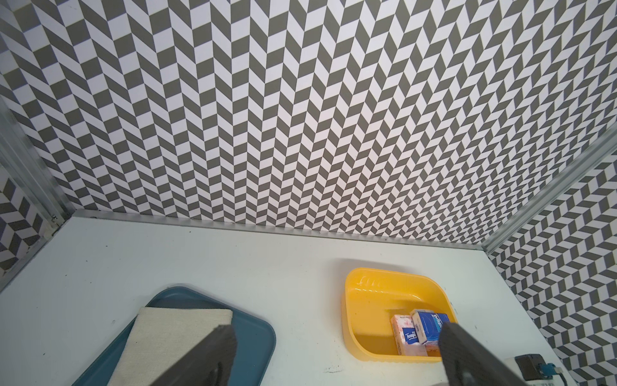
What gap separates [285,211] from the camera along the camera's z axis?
53.2 cm

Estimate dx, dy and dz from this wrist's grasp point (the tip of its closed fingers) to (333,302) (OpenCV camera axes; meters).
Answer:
(0.027, 0.158, 0.379)

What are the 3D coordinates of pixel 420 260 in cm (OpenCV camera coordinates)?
(29.5, 16.5, 63.9)

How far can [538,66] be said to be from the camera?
0.39m

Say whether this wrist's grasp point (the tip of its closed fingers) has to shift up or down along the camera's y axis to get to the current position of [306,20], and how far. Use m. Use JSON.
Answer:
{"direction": "up", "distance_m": 0.284}

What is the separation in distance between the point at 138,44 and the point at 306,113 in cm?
24.6

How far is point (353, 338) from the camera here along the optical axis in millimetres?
373

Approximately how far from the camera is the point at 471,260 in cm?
70.6

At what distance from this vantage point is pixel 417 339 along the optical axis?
43.4 centimetres

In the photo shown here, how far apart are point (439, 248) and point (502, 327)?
231mm

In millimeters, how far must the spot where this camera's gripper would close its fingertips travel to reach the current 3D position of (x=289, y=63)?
343

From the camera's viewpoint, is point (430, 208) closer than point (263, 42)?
No

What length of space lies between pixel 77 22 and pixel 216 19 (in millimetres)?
170

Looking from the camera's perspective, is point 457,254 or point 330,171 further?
point 457,254

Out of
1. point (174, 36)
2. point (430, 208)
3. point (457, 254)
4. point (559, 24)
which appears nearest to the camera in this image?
point (174, 36)

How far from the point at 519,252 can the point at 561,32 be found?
1.952 feet

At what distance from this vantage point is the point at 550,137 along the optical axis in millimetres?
502

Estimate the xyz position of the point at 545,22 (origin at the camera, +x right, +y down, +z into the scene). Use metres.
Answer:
(0.352, -0.265, 0.338)

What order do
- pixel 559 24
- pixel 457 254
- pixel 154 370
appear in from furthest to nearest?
pixel 457 254 > pixel 559 24 > pixel 154 370

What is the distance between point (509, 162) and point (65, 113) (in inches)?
35.32

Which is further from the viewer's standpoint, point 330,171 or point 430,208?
point 430,208

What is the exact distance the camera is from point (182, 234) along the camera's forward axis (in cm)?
48.2

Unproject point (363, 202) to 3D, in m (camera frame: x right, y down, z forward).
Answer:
(0.110, 0.003, 0.553)

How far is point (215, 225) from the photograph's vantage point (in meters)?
0.52

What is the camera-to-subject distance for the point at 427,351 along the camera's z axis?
0.44 metres

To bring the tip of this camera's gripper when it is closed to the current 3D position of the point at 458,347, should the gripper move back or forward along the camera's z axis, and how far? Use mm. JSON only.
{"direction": "back", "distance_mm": 23}

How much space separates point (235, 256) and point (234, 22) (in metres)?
0.40
